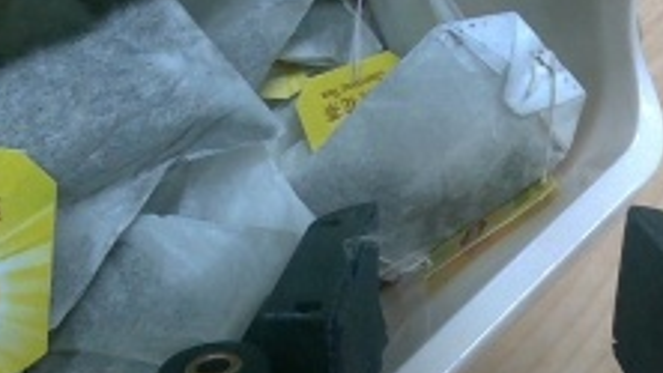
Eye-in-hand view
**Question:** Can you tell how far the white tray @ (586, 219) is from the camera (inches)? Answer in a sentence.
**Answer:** The white tray @ (586, 219) sits 3.9 inches from the camera.

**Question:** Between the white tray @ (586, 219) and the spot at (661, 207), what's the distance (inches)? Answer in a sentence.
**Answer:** Measured point to point, the white tray @ (586, 219) and the spot at (661, 207) are 3.4 inches apart.

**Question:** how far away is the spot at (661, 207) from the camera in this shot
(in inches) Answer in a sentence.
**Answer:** The distance from the camera to the spot at (661, 207) is 6.6 inches.

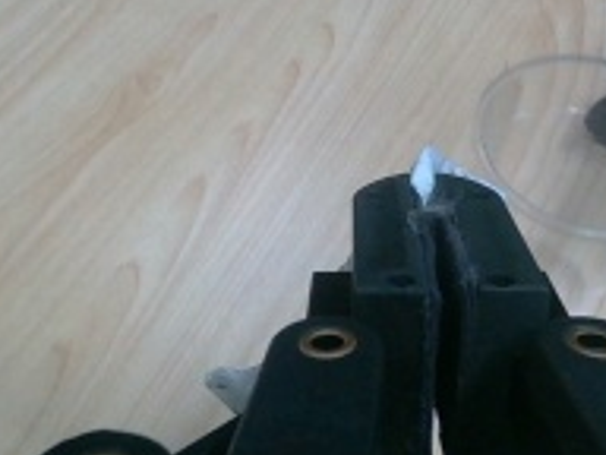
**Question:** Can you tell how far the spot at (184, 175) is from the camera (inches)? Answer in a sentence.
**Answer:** The spot at (184, 175) sits 12.5 inches from the camera.

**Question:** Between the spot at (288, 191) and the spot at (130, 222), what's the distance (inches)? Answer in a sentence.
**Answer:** Measured point to point, the spot at (288, 191) and the spot at (130, 222) are 2.7 inches apart.

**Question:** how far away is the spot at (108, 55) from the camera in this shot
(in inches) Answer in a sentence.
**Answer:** The distance from the camera to the spot at (108, 55) is 14.3 inches.

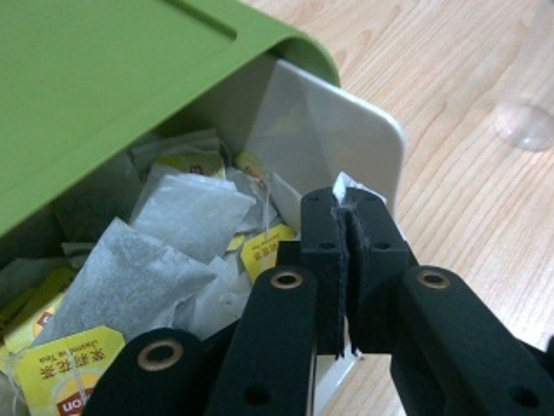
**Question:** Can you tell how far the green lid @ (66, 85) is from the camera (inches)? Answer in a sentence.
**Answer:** The green lid @ (66, 85) sits 4.5 inches from the camera.

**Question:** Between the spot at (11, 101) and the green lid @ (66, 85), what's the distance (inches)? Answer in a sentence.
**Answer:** Measured point to point, the spot at (11, 101) and the green lid @ (66, 85) are 0.6 inches apart.

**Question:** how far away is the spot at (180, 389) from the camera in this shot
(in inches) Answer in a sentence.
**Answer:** The distance from the camera to the spot at (180, 389) is 2.1 inches.

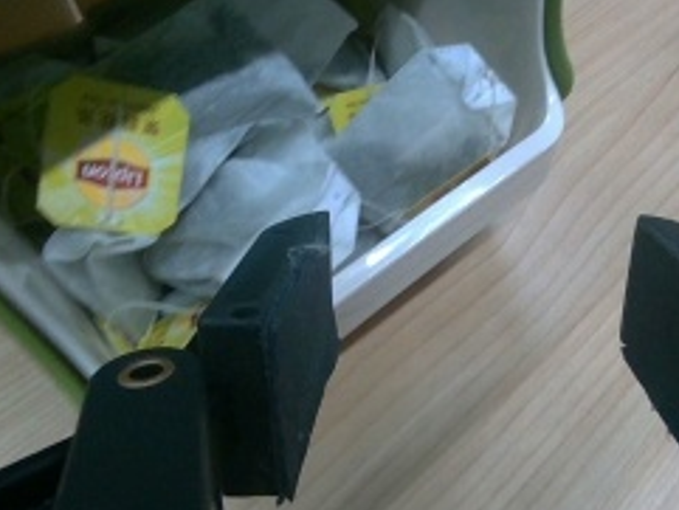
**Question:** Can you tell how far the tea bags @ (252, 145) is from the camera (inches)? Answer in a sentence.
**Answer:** The tea bags @ (252, 145) sits 6.5 inches from the camera.

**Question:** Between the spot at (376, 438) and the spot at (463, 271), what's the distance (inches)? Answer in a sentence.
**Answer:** Measured point to point, the spot at (376, 438) and the spot at (463, 271) are 2.5 inches apart.

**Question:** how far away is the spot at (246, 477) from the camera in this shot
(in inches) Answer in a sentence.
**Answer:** The distance from the camera to the spot at (246, 477) is 3.1 inches.

